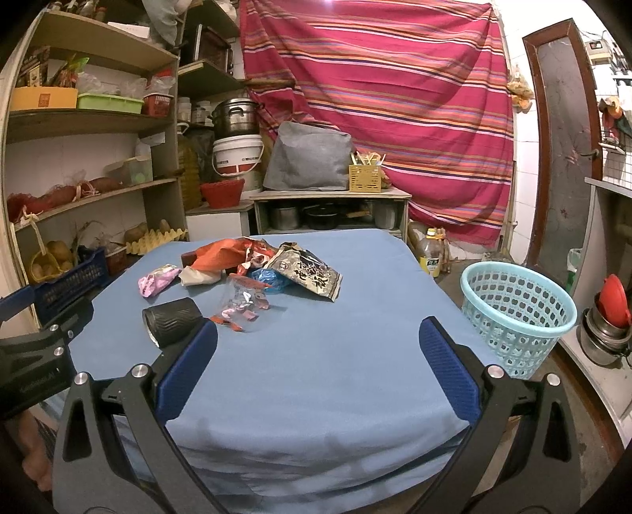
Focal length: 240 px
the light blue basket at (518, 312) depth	15in
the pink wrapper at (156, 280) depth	16in
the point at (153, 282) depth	16in
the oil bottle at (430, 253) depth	52in
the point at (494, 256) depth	60in
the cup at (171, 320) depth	10in
